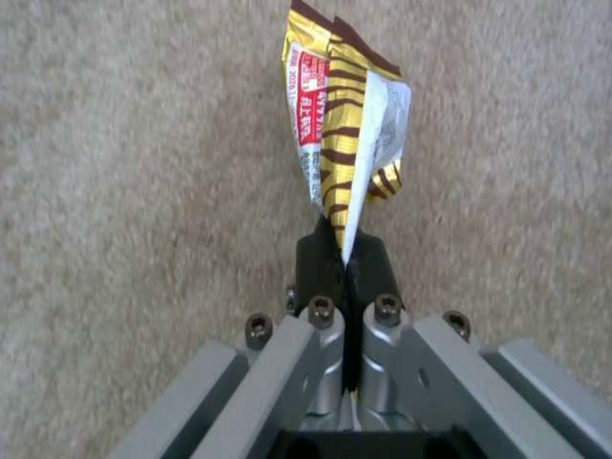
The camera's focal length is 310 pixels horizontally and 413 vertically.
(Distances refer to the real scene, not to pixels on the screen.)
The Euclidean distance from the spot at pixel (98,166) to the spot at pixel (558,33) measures 24.2 centimetres.
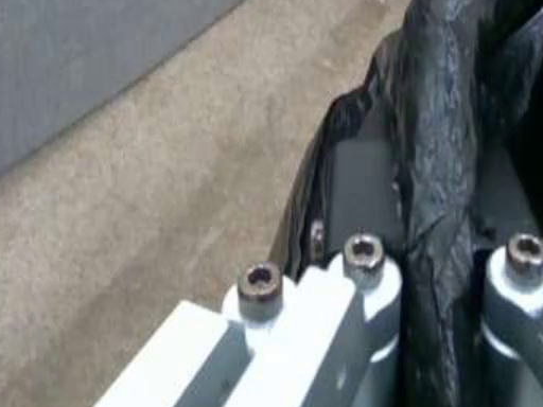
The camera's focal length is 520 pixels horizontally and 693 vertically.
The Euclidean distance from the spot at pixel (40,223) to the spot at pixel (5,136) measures 7.0 centimetres.
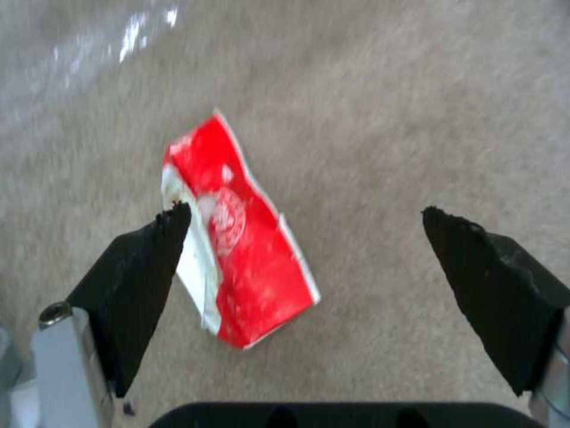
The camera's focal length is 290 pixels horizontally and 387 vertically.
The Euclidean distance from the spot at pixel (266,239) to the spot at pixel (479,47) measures 30.3 centimetres.
